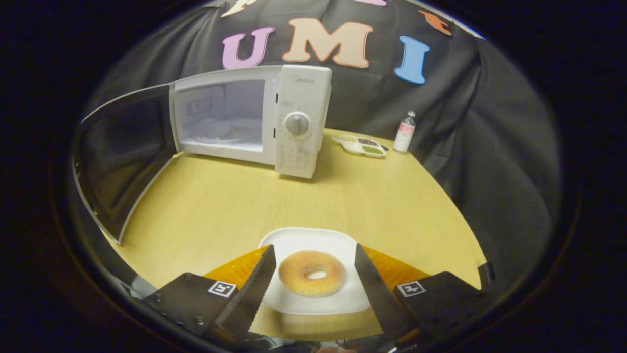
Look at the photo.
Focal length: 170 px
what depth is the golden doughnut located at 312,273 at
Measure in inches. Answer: around 6.2 in
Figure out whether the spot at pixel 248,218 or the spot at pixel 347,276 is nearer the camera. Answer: the spot at pixel 347,276
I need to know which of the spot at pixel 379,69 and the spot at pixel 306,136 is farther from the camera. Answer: the spot at pixel 379,69
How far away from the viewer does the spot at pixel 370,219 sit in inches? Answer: around 10.6 in
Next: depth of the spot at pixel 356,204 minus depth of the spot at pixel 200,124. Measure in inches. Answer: around -2.3 in
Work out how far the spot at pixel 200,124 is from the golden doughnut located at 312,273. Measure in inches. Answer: around 18.7 in
